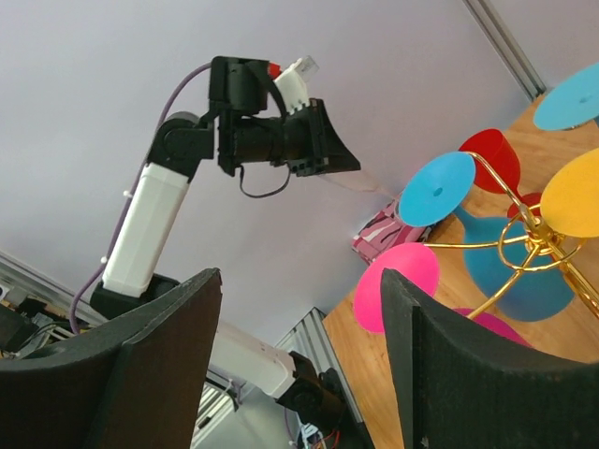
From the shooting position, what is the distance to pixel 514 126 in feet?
2.77

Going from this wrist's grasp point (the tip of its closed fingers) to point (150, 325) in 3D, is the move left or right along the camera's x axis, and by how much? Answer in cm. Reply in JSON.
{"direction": "left", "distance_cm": 3.4}

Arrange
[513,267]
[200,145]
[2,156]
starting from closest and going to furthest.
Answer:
[513,267] → [200,145] → [2,156]

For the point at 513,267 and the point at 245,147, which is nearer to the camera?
the point at 513,267

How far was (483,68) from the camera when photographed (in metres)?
0.86

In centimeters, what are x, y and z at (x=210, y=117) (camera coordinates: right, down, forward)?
(-10.4, -12.5, 47.2)

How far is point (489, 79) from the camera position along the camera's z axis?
0.87 meters

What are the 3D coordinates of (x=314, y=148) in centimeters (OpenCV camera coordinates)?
(2.1, -10.1, 53.3)

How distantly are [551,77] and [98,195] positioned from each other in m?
0.97

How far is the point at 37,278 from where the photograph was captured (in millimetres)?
836

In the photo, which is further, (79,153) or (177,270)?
(177,270)

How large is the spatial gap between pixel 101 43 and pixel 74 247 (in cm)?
40.2

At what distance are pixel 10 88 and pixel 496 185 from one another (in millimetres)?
840

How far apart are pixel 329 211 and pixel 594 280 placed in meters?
0.53

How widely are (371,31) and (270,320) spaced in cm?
68.9

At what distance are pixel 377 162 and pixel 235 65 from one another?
507 millimetres

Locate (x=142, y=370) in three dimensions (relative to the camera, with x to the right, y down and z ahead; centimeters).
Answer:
(-3.1, 2.9, 8.2)

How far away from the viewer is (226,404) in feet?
3.35

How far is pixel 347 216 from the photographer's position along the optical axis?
933mm

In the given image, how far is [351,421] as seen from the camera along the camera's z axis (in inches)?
27.11

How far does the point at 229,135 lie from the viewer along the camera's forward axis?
0.48 metres

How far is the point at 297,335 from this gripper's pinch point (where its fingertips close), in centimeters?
87.3

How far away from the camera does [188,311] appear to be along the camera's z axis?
4.34 inches

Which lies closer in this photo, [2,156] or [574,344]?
[574,344]

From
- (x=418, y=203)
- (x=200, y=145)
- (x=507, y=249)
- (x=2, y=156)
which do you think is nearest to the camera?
(x=507, y=249)

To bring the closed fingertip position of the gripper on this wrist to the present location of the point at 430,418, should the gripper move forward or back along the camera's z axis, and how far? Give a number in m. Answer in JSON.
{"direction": "back", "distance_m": 0.067}

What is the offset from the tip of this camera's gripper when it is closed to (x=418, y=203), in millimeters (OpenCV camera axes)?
(102, -37, 190)
